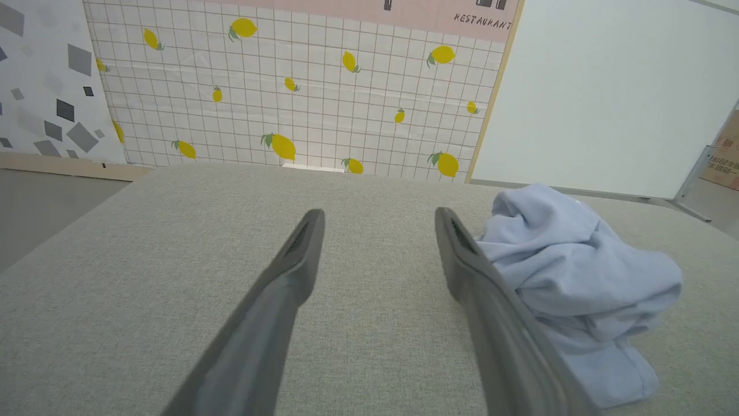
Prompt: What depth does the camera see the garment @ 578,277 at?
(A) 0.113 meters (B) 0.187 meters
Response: B

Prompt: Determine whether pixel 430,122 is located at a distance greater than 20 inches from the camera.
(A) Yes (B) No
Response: A

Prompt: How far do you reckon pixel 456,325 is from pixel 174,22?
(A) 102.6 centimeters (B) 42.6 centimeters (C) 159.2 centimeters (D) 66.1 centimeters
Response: A

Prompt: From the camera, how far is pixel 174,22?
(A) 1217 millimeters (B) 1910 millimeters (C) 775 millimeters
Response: C

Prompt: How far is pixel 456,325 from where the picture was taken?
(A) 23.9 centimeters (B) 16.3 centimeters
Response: A

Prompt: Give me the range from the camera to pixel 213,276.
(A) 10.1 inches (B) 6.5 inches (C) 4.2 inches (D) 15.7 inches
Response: A

